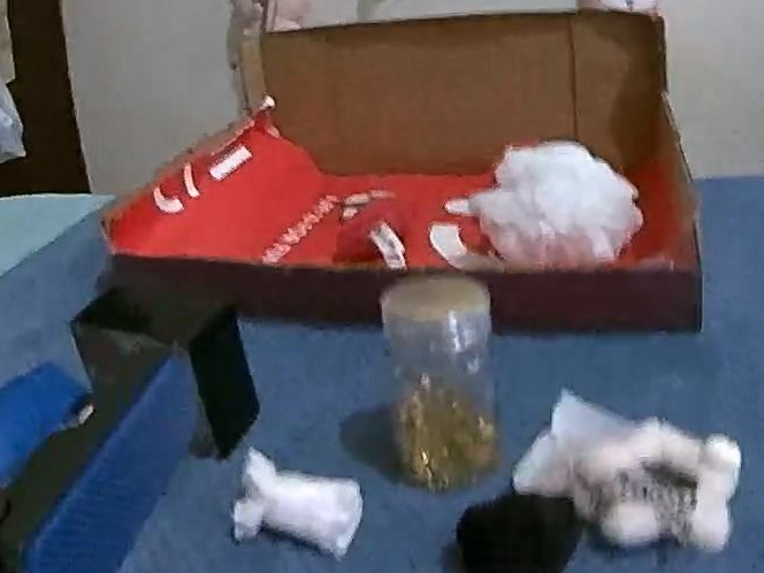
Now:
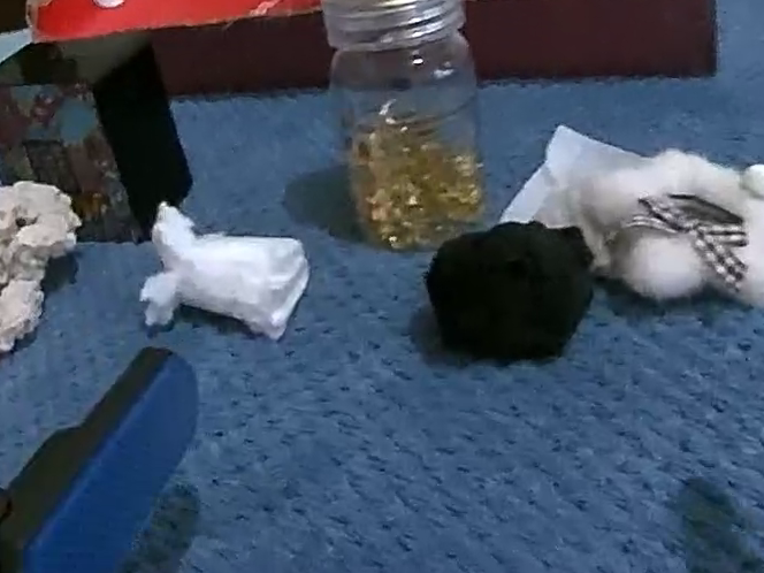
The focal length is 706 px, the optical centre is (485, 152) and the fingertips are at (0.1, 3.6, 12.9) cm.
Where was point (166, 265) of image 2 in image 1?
[251, 495]
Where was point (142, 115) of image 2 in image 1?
[219, 356]
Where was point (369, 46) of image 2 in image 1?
[419, 353]
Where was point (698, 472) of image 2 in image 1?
out of view
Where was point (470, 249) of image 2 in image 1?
[489, 512]
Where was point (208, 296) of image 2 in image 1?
[288, 525]
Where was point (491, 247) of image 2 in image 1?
[505, 512]
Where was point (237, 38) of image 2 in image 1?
[295, 283]
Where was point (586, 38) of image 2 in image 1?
[591, 305]
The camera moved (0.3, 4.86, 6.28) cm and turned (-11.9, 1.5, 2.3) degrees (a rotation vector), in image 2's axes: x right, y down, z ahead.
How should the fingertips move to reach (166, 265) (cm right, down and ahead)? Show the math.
Same point in image 1: (251, 495)
Lens distortion: significant, but it mostly cancels in the depth
With the camera's turn undone = (251, 495) rotated by (11.9, -1.5, -2.3) degrees = (259, 339)
Shift in x = 259 - 166 = 93 px
Pixels from centre = 259 - 485 = -226 px
Depth = (focal length × move right - pixels from centre × move ahead) / shift = (706 × 0.3 - (-226) × 6.28) / 93 = (211.8 - (-1419.28)) / 93 = 1631.08 / 93 = 17.5 cm
Right of the camera ≈ -8.6 cm
Down from the camera ≈ 3.0 cm
From the fingertips = (right, down, depth) - fingertips = (-8.6, 3.0, 17.5) - (0.1, 3.6, 12.9) = (-8.7, -0.6, 4.6) cm
Between the fingers? no
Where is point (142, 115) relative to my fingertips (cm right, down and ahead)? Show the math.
Same point in image 1: (219, 356)
Lens distortion: too large to triangulate
Depth by eye ≈ 22.5 cm
Right of the camera ≈ -12.0 cm
Down from the camera ≈ -1.3 cm
From the fingertips = (right, down, depth) - fingertips = (-12.0, -1.3, 22.5) - (0.1, 3.6, 12.9) = (-12.1, -4.9, 9.6) cm
Between the fingers? no
